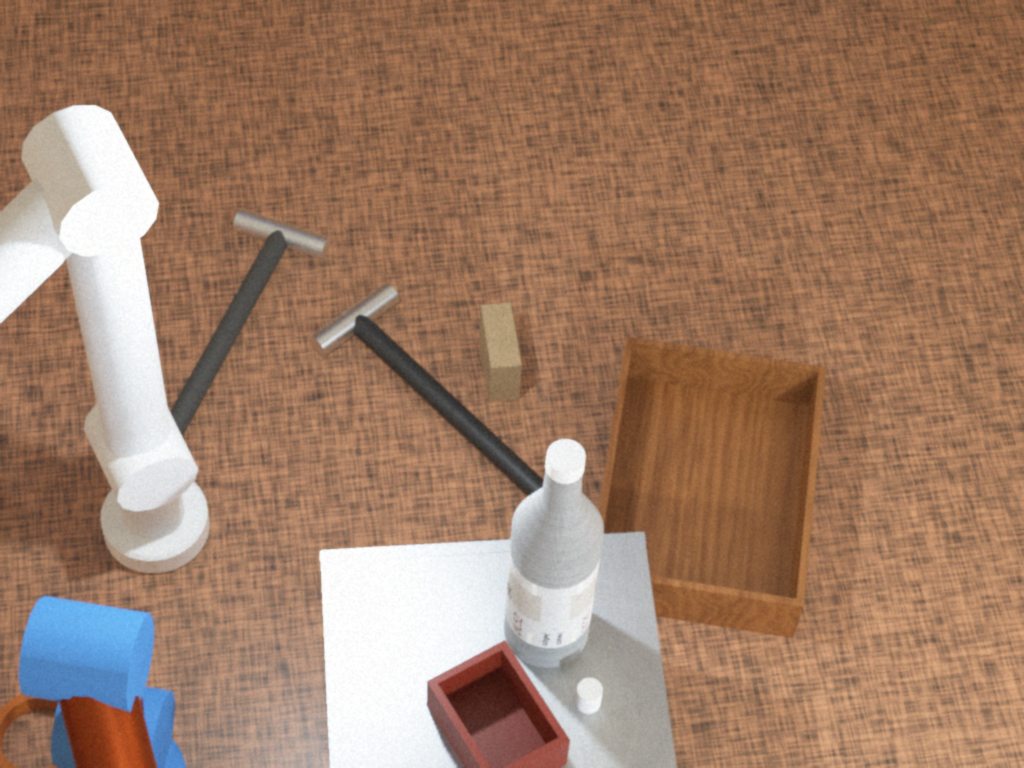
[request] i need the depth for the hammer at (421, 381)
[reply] 2.3 m.
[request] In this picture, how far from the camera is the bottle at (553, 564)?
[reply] 1.7 m.
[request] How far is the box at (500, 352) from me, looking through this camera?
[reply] 2.3 m.
